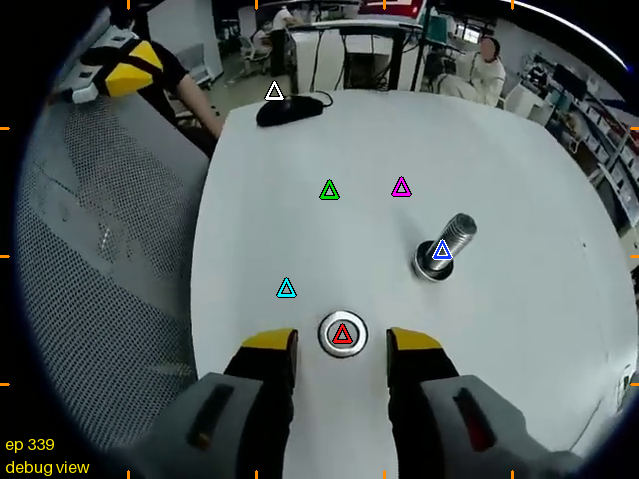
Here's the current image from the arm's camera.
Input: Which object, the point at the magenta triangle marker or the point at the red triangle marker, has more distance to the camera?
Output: the point at the magenta triangle marker
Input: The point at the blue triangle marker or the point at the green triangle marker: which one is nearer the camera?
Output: the point at the blue triangle marker
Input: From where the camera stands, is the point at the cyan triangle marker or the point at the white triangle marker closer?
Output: the point at the cyan triangle marker
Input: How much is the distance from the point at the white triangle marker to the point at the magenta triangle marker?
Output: 305.2 cm
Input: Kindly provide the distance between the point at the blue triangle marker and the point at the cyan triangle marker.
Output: 12.2 cm
